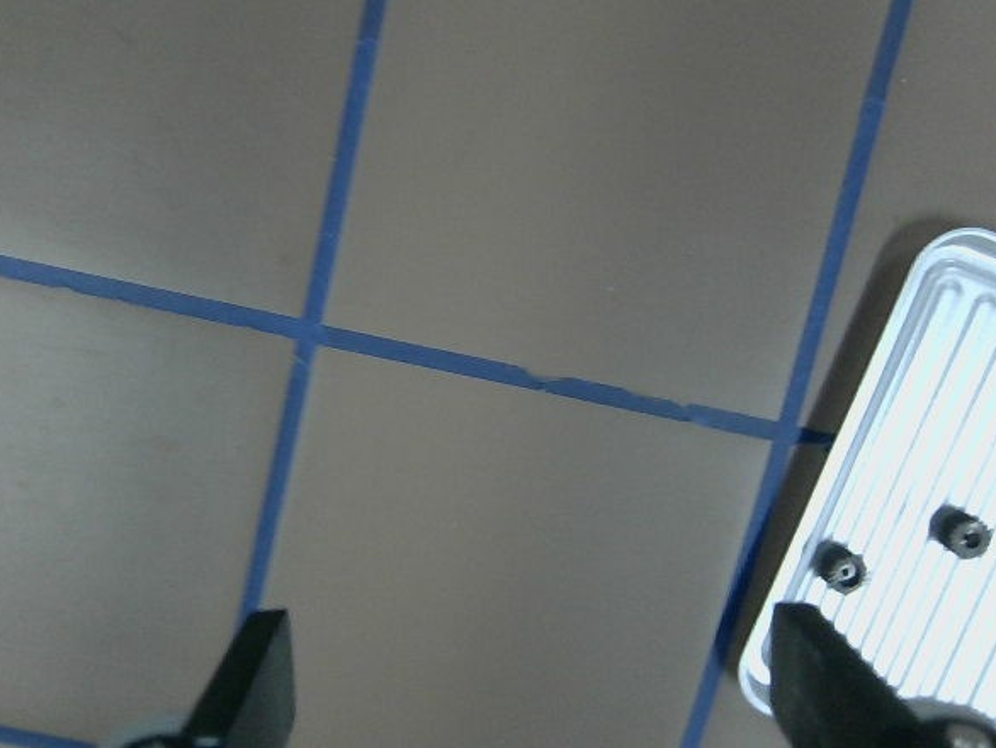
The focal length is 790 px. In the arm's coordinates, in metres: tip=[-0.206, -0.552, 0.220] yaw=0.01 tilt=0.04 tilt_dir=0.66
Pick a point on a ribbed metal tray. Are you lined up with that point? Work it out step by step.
Ribbed metal tray: pixel (918, 451)
Going straight down, the gripper lands at: (479, 417)
Offset right in the image ≈ 0.218 m
Offset up in the image ≈ -0.023 m
Image right, in the arm's axes = (cos(yaw), sin(yaw)) = (cos(0.01), sin(0.01)) = (1.000, 0.010)
Image up, in the arm's axes = (-sin(yaw), cos(yaw)) = (-0.010, 1.000)
Move = offset right · image right + offset up · image up = 0.218 · (1.000, 0.010) + (-0.023) · (-0.010, 1.000) = (0.218, -0.021) m
New position = tip + move = (-0.206, -0.552) + (0.218, -0.021) = (0.012, -0.573) m
Distance to move = √(0.218² + (-0.021)²) = 0.219 m
Lined up (within 0.02 m)? 0.219 ≥ 0.02, so no
